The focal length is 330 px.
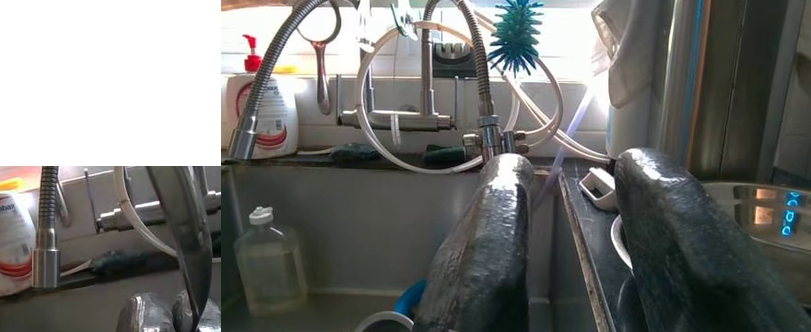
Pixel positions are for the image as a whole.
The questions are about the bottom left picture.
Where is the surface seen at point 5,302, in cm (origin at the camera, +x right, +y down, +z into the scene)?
(-13.8, 7.1, 43.9)

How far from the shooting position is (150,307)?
7.5 centimetres

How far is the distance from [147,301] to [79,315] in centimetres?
36.5

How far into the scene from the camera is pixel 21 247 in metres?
0.443

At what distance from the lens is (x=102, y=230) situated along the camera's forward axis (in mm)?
447

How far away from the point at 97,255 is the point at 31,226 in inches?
3.76

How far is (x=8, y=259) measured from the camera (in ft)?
1.431

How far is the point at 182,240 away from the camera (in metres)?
0.063

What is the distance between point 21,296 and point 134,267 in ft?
0.505

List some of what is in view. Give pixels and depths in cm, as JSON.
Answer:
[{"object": "thin silver metal utensil", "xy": [166, 191], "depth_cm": 6.5}]

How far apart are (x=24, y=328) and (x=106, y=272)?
5.26 inches

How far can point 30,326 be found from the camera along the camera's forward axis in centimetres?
43.8

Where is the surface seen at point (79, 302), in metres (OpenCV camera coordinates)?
(-0.041, 0.071, 0.428)

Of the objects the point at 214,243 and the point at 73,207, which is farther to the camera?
the point at 73,207

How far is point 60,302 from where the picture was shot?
0.430 m

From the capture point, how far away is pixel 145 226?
0.401m

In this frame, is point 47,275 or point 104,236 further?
point 104,236

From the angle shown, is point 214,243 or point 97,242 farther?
point 97,242
